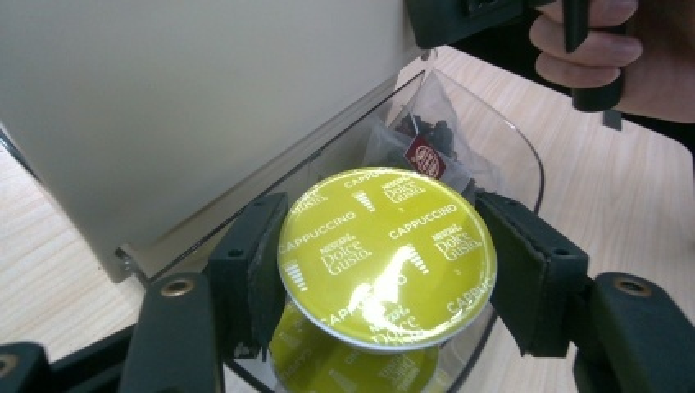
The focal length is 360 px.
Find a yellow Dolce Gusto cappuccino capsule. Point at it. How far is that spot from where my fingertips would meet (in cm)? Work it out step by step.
Where the fingertips would meet: at (378, 220), depth ≈ 11.4 cm
Yellow Dolce Gusto cappuccino capsule: at (387, 261), depth ≈ 7.5 cm
Forward = object depth - fingertip depth = 7.5 - 11.4 = -3.9 cm
Right of the fingertips ≈ -0.1 cm
Down from the fingertips ≈ 0.6 cm
Straight-line distance = sqrt(forward^2 + right^2 + down^2) = sqrt((-3.9)^2 + (-0.1)^2 + 0.6^2) = 3.9 cm
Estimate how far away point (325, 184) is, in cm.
9.1
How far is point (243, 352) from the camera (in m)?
0.068
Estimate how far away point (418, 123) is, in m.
0.178
